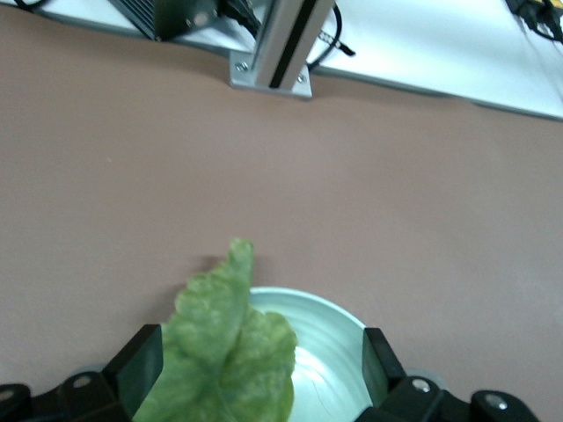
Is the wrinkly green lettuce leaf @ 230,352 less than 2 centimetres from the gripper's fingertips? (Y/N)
N

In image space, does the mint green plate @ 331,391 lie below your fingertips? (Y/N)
Y

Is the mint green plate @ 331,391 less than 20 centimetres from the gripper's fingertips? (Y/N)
Y

